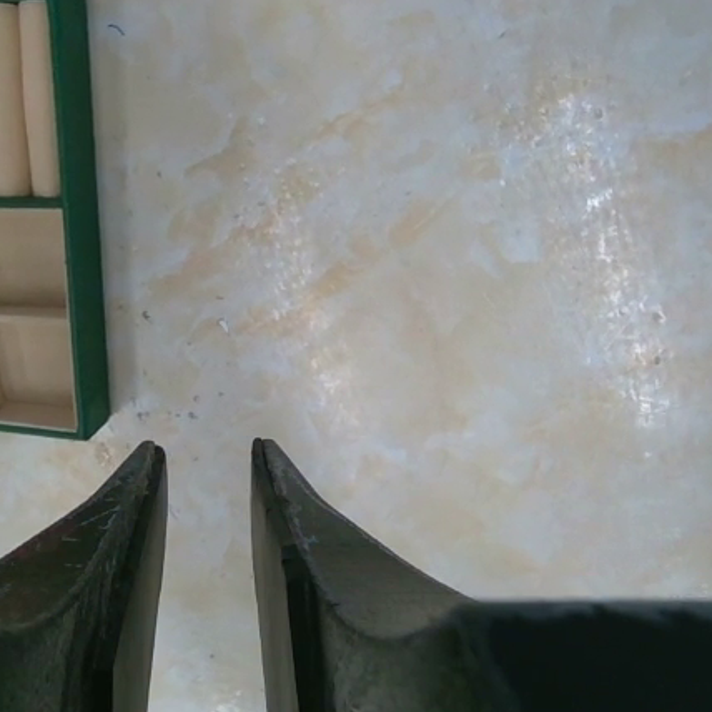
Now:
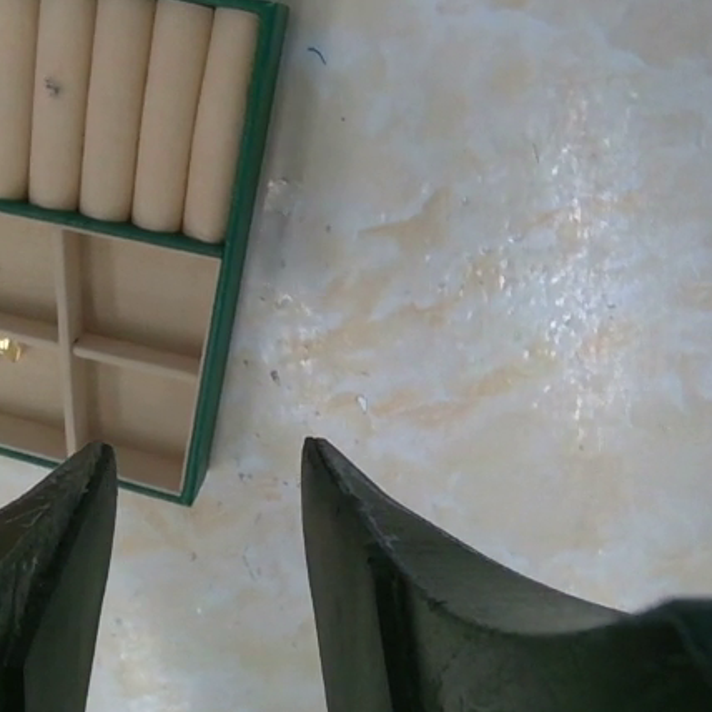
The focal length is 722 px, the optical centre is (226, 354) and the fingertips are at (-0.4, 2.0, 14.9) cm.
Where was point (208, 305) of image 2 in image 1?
[62, 253]
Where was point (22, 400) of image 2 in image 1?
out of view
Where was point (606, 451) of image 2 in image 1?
[443, 329]
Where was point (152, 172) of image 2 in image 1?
out of view
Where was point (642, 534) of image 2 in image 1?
[498, 405]
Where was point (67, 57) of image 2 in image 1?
out of view
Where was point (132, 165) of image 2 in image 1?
out of view
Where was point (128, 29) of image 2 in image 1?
out of view
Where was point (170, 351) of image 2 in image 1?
[49, 306]
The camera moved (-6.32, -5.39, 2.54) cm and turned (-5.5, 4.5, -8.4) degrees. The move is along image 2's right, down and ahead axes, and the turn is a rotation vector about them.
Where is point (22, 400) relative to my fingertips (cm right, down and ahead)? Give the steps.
Match in image 1: out of view, so can't triangulate
Depth ~ 26.1 cm
Right of the camera = (x - centre x) * depth / focal length = (22 - 226) * 26.1 / 722 = -7.4 cm
Down from the camera = (y - centre y) * depth / focal length = (400 - 354) * 26.1 / 722 = 1.7 cm
Offset = (right, down, depth) - fingertips = (-7.4, 1.7, 26.1) - (-0.4, 2.0, 14.9) = (-7.0, -0.3, 11.2) cm
Between the fingers? no
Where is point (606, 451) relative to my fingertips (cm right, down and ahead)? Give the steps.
Match in image 1: (443, 329)
Lens distortion: small
Without the rotation = (443, 329) rotated by (5.5, -4.5, 8.4) degrees = (390, 288)
Disparity in x = 390 - 606 = -216 px
Pixels from centre = 390 - 226 = 164 px
Depth = (focal length * move right - pixels from centre * move ahead) / disparity = (722 * (-6.32) - 164 * 2.54) / (-216) = (-4563.04 - 416.56) / (-216) = -4979.6 / (-216) = 23.1 cm
Right of the camera ~ 12.3 cm
Down from the camera ~ 3.2 cm
Offset = (right, down, depth) - fingertips = (12.3, 3.2, 23.1) - (-0.4, 2.0, 14.9) = (12.7, 1.2, 8.2) cm
Between the fingers? no
